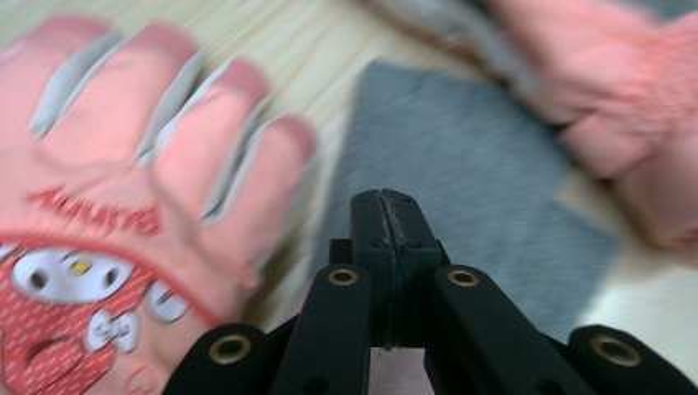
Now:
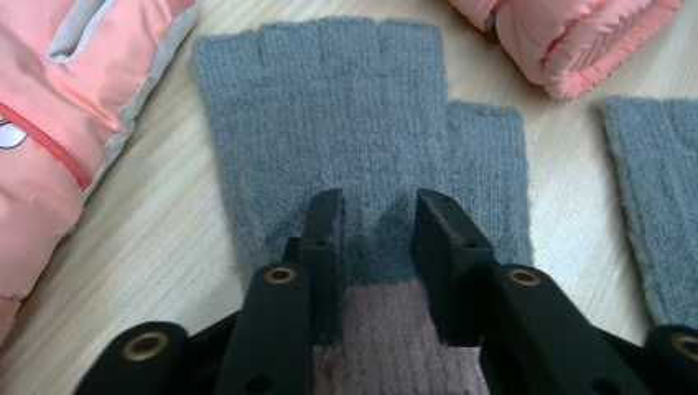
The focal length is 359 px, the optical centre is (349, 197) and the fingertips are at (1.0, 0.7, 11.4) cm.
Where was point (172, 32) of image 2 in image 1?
[299, 182]
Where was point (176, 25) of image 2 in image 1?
[303, 174]
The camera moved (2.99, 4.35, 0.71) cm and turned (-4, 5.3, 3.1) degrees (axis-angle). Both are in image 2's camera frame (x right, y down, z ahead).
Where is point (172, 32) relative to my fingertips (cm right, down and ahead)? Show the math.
Match in image 1: (299, 182)
Lens distortion: small
With the camera's turn undone = (299, 182) rotated by (4, -5.3, -3.1) degrees = (263, 160)
Shift in y = 160 - 32 = 128 px
Pixels from centre = 160 - 197 = -37 px
Depth = (focal length * move down - pixels from centre * move ahead) / shift = (359 * 4.35 - (-37) * 0.71) / 128 = (1561.65 - (-26.27)) / 128 = 1587.92 / 128 = 12.4 cm
Right of the camera = (x - centre x) * depth / focal length = (172 - 349) * 12.4 / 359 = -6.1 cm
Down from the camera = (y - centre y) * depth / focal length = (32 - 197) * 12.4 / 359 = -5.7 cm
Offset = (right, down, depth) - fingertips = (-6.1, -5.7, 12.4) - (1.0, 0.7, 11.4) = (-7.1, -6.4, 1.0) cm
Between the fingers? no
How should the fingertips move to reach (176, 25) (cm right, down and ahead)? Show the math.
Match in image 1: (303, 174)
Lens distortion: small
With the camera's turn undone = (303, 174) rotated by (4, -5.3, -3.1) degrees = (266, 152)
Shift in y = 152 - 25 = 127 px
Pixels from centre = 152 - 197 = -45 px
Depth = (focal length * move down - pixels from centre * move ahead) / shift = (359 * 4.35 - (-45) * 0.71) / 127 = (1561.65 - (-31.95)) / 127 = 1593.6 / 127 = 12.5 cm
Right of the camera = (x - centre x) * depth / focal length = (176 - 349) * 12.5 / 359 = -6.0 cm
Down from the camera = (y - centre y) * depth / focal length = (25 - 197) * 12.5 / 359 = -6.0 cm
Offset = (right, down, depth) - fingertips = (-6.0, -6.0, 12.5) - (1.0, 0.7, 11.4) = (-7.0, -6.7, 1.1) cm
Between the fingers? no
